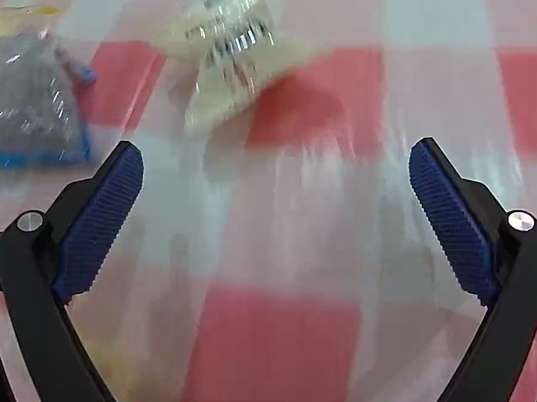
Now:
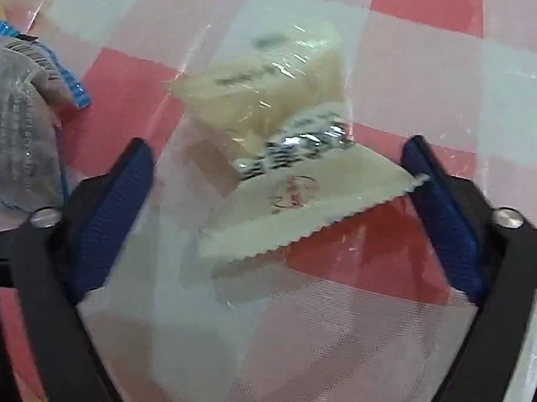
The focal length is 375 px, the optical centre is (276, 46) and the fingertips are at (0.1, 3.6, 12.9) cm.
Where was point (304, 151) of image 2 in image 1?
[242, 48]
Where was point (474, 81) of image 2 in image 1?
[379, 1]
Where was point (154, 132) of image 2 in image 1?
[145, 85]
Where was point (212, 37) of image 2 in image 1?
[178, 15]
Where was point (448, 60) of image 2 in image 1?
out of view
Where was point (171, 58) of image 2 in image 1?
[151, 36]
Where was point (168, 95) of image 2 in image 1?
[153, 57]
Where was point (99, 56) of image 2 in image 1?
[99, 48]
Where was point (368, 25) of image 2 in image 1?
out of view
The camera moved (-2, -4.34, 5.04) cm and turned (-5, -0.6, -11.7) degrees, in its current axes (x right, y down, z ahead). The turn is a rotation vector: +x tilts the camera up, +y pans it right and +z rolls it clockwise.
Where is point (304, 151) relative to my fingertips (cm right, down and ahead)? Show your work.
Match in image 1: (242, 48)
Lens distortion: small
Without the rotation = (242, 48) rotated by (5, 0.6, 11.7) degrees = (249, 9)
Shift in y = 9 - 151 = -142 px
Pixels from centre = 9 - 46 = -37 px
Depth = (focal length · move down - pixels from centre · move ahead) / shift = (375 · (-4.34) - (-37) · 5.04) / (-142) = (-1627.5 - (-186.48)) / (-142) = -1441.02 / (-142) = 10.1 cm
Right of the camera = (x - centre x) · depth / focal length = (304 - 276) · 10.1 / 375 = 0.8 cm
Down from the camera = (y - centre y) · depth / focal length = (151 - 46) · 10.1 / 375 = 2.8 cm
Offset = (right, down, depth) - fingertips = (0.8, 2.8, 10.1) - (0.1, 3.6, 12.9) = (0.7, -0.8, -2.8) cm
Between the fingers? maybe
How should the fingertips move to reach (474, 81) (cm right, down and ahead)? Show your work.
Match in image 1: (379, 1)
Lens distortion: large, but it has little effect on this depth
Without the rotation = (379, 1) rotated by (5, 0.6, 11.7) degrees = (395, -10)
Shift in y = -10 - 81 = -91 px
Pixels from centre = -10 - 46 = -56 px
Depth = (focal length · move down - pixels from centre · move ahead) / shift = (375 · (-4.34) - (-56) · 5.04) / (-91) = (-1627.5 - (-282.24)) / (-91) = -1345.26 / (-91) = 14.8 cm
Right of the camera ≈ 8.7 cm
Down from the camera ≈ 1.5 cm
Offset = (right, down, depth) - fingertips = (8.7, 1.5, 14.8) - (0.1, 3.6, 12.9) = (8.6, -2.1, 1.9) cm
Between the fingers? no
